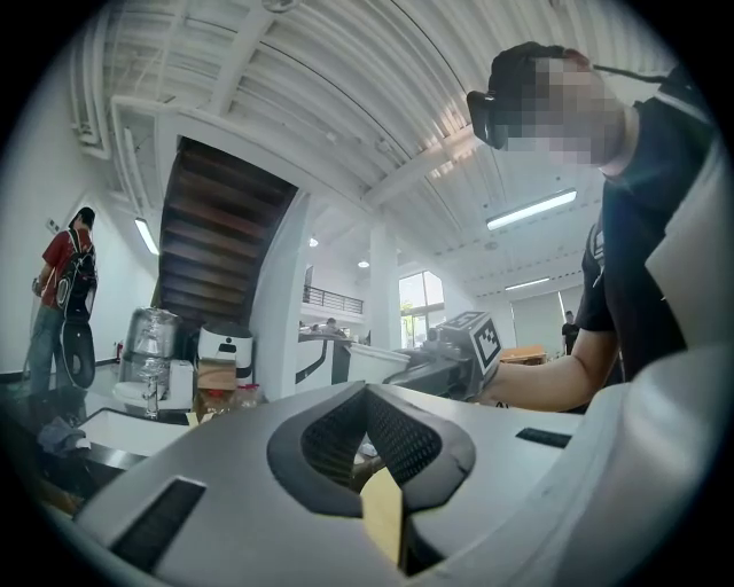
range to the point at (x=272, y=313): 1.5 m
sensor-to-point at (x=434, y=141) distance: 1.2 m
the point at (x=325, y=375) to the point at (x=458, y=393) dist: 1.5 m
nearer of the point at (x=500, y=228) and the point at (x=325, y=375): The point at (x=325, y=375)
